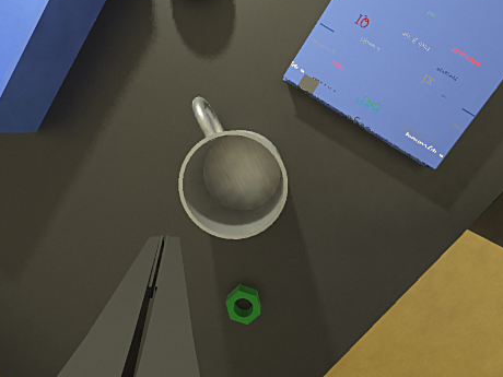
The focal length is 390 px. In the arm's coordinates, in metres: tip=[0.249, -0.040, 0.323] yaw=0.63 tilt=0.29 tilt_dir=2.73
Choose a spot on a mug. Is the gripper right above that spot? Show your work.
Mug: at (231, 179)
Going straight down, the gripper lands at: (230, 171)
Error right in the image: about 0.000 m
Error up in the image: about -0.009 m
Image right, in the arm's axes = (cos(yaw), sin(yaw)) = (cos(0.63), sin(0.63)) = (0.808, 0.589)
Image up, in the arm's axes = (-sin(yaw), cos(yaw)) = (-0.589, 0.808)
Move = error right * image right + error up * image up = 0.000 * (0.808, 0.589) + (-0.009) * (-0.589, 0.808) = (0.005, -0.007) m
New position = tip + move = (0.249, -0.040) + (0.005, -0.007) = (0.254, -0.047) m
Distance to move = sqrt(0.005^2 + (-0.007)^2) = 0.009 m
Lined up (within 0.02 m)? 0.009 < 0.02, so yes
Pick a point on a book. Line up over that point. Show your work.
Book: at (419, 56)
Going straight down, the gripper lands at: (230, 171)
Error right in the image: about 0.164 m
Error up in the image: about 0.106 m
Image right, in the arm's axes = (cos(yaw), sin(yaw)) = (cos(0.63), sin(0.63)) = (0.808, 0.589)
Image up, in the arm's axes = (-sin(yaw), cos(yaw)) = (-0.589, 0.808)
Move = error right * image right + error up * image up = 0.164 * (0.808, 0.589) + 0.106 * (-0.589, 0.808) = (0.070, 0.182) m
New position = tip + move = (0.249, -0.040) + (0.070, 0.182) = (0.319, 0.142) m
Distance to move = sqrt(0.070^2 + 0.182^2) = 0.195 m
Lined up before the move (within 0.02 m)? 0.195 >= 0.02, so no
